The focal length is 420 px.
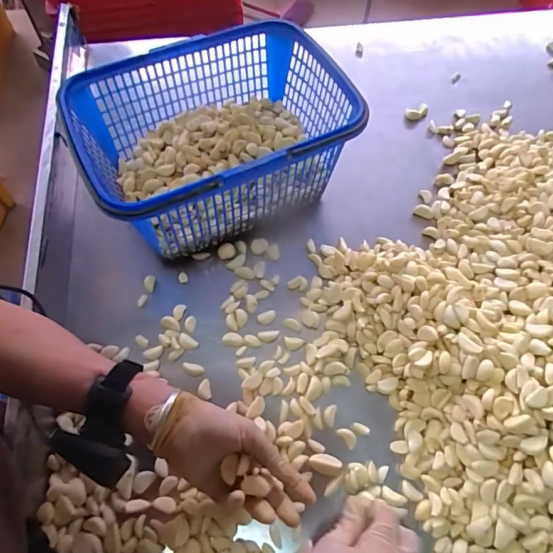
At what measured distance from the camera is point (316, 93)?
0.60 metres

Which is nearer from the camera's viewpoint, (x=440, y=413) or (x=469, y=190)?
(x=440, y=413)

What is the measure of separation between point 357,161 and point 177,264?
0.33 meters

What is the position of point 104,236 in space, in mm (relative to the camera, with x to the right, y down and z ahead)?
(-245, -58, 600)

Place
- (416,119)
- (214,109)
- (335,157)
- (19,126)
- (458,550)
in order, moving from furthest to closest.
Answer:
(19,126), (416,119), (214,109), (335,157), (458,550)

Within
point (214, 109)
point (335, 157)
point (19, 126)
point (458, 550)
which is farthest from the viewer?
point (19, 126)

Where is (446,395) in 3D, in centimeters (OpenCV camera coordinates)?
(18.9, 13.3, 46.9)

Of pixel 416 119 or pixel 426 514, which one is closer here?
pixel 426 514

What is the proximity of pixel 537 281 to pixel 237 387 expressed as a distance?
1.270 ft

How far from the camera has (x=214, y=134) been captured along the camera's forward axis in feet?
1.96

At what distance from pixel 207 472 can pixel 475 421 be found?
28.0 centimetres

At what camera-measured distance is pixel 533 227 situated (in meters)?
0.56

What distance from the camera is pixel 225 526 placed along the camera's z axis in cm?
43.2

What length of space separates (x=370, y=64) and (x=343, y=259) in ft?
1.62

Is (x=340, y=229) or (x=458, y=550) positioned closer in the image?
(x=458, y=550)

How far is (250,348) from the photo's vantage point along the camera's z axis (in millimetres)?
526

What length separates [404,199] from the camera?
2.143 ft

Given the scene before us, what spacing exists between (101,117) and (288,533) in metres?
0.56

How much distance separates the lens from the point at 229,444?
395 millimetres

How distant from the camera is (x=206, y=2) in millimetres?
1571

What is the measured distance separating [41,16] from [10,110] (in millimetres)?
444

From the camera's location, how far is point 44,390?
0.37m

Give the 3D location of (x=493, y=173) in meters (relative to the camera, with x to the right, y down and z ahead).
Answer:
(0.327, -0.154, 0.634)
